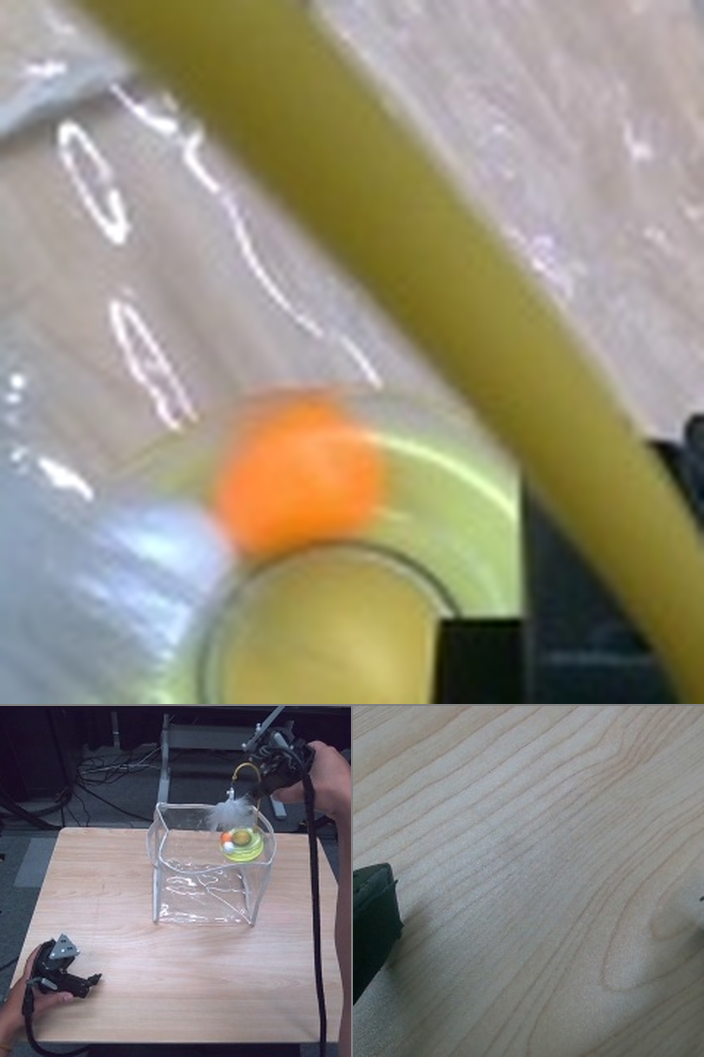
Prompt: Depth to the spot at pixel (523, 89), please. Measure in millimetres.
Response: It's roughly 481 mm from the lens.

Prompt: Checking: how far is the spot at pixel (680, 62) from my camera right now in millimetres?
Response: It's roughly 494 mm from the lens.

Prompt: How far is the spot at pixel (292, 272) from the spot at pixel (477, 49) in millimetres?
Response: That's roughly 101 mm.

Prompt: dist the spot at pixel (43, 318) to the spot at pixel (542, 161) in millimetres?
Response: Just about 167 mm.

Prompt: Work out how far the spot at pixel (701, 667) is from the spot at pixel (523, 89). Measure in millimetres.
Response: I'd say 422 mm.

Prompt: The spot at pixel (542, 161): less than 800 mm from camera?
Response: Yes.

